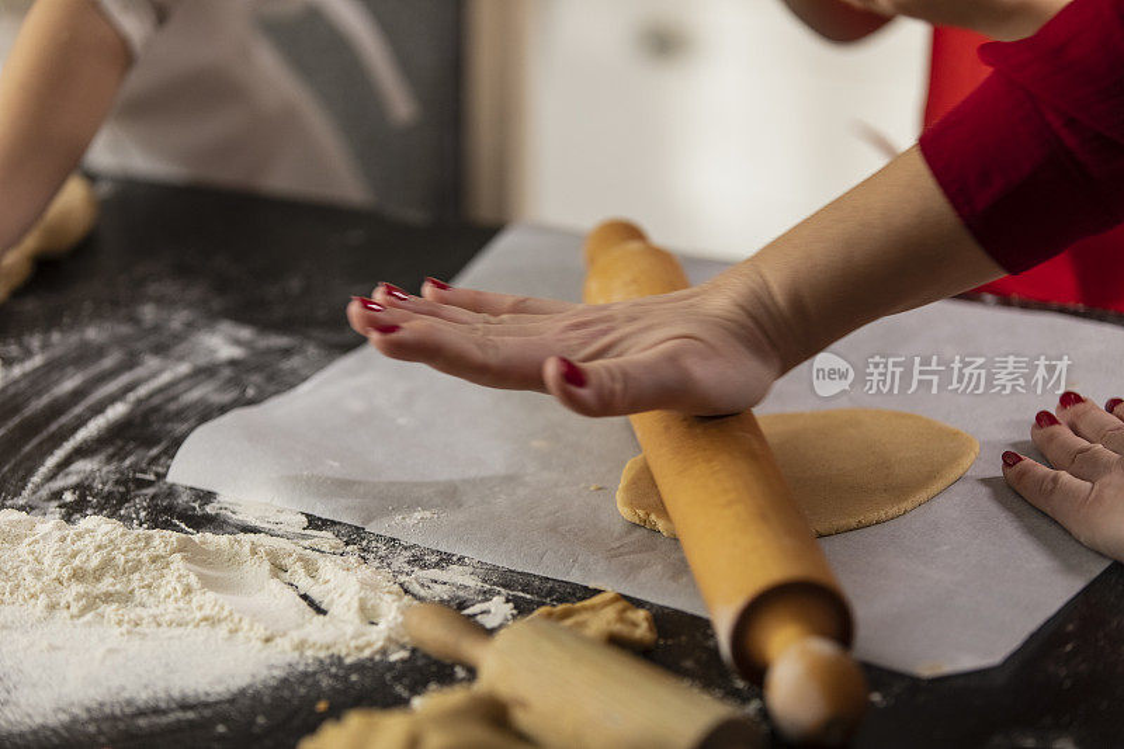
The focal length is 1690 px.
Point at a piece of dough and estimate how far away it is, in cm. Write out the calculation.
Pixel: (836, 468)
Opposite edges: (617, 496), (977, 448)
Span in pixels = √((977 - 617)² + (496 - 448)²) = 363 px
Real span ≈ 16.7 cm
Depth = focal length · real span / span in pixels = 1690 · 16.7 / 363 = 77.7 cm
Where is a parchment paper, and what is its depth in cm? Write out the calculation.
Pixel: (576, 522)
Opposite edges: (190, 437), (1103, 564)
Span in pixels = √((1103 - 190)² + (564 - 437)²) = 922 px
Real span ≈ 43.1 cm
Depth = focal length · real span / span in pixels = 1690 · 43.1 / 922 = 79.0 cm
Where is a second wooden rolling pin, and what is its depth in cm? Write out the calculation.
Pixel: (741, 529)
Opposite edges: (602, 225), (838, 739)
Span in pixels = √((838 - 602)² + (739 - 225)²) = 566 px
Real span ≈ 21.4 cm
Depth = focal length · real span / span in pixels = 1690 · 21.4 / 566 = 63.9 cm
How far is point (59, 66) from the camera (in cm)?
93.4
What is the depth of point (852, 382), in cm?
86.8
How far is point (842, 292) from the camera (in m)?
0.714
